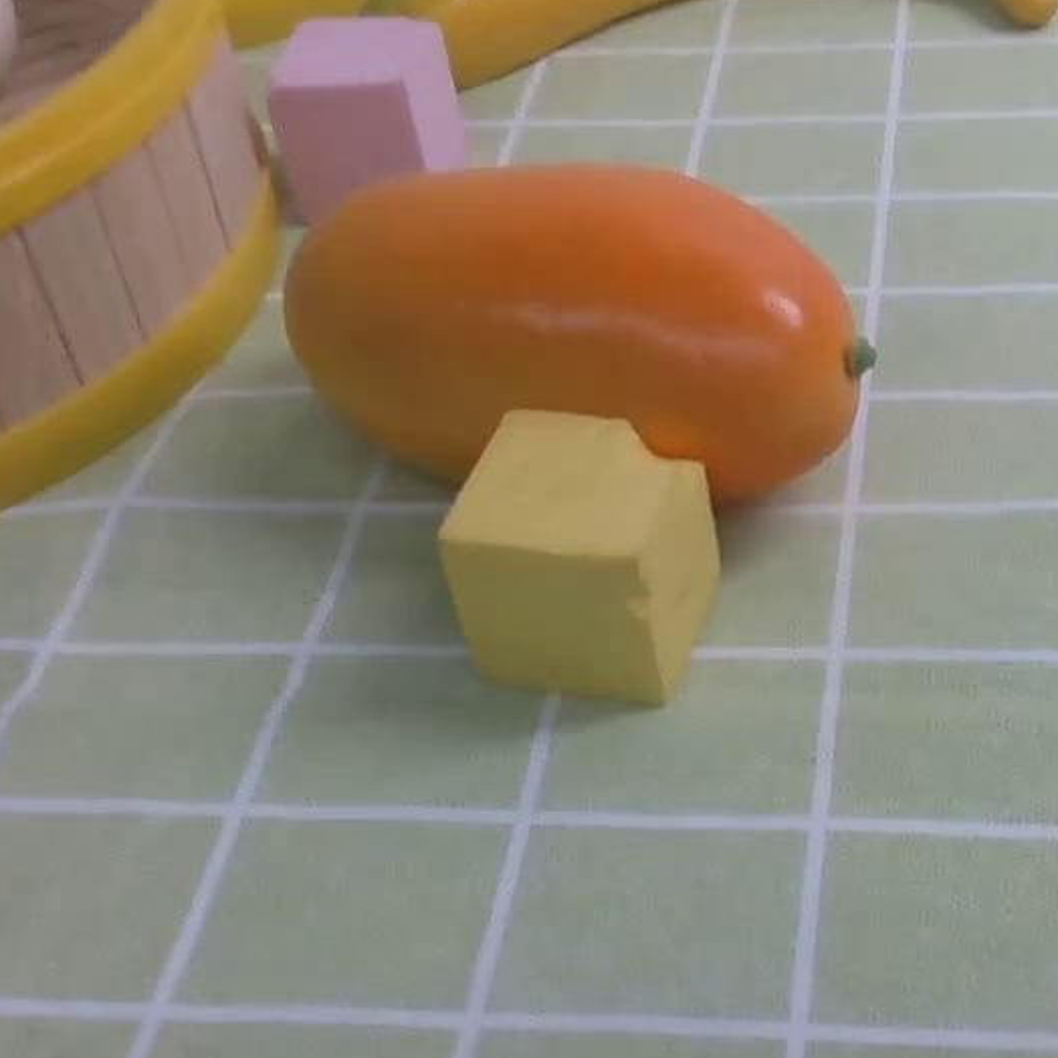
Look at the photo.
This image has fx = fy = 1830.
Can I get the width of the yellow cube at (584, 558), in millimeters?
49 millimeters
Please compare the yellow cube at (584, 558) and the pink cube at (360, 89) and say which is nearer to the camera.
the yellow cube
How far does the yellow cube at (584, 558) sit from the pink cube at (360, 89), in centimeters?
17.8 centimeters
